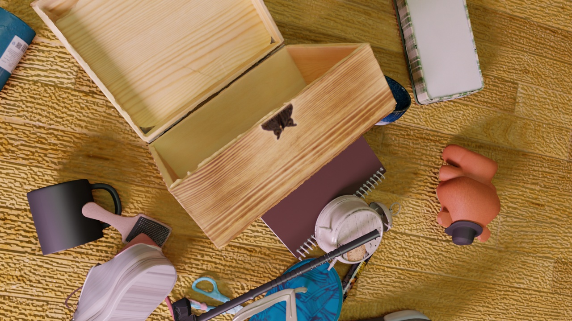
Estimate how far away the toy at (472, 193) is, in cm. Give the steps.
Edges: (449, 144), (449, 234)
Real span parallel to the image plane ~ 15.1 cm
Span in the image = 234 - 144 = 90 px
Focal length ~ 410 px
Distance = focal length * real span / span in the image = 410 * 15.1 / 90 = 68.8 cm
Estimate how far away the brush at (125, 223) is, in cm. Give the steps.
Edges: (81, 211), (171, 232)
Real span parallel to the image plane ~ 13.2 cm
Span in the image = sqrt((171 - 81)**2 + (232 - 211)**2) = 92 px
Distance = focal length * real span / span in the image = 410 * 13.2 / 92 = 58.8 cm
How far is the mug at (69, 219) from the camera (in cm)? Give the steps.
Edges: (34, 225), (120, 201)
Real span parallel to the image plane ~ 12.7 cm
Span in the image = sqrt((120 - 34)**2 + (225 - 201)**2) = 89 px
Distance = focal length * real span / span in the image = 410 * 12.7 / 89 = 58.5 cm
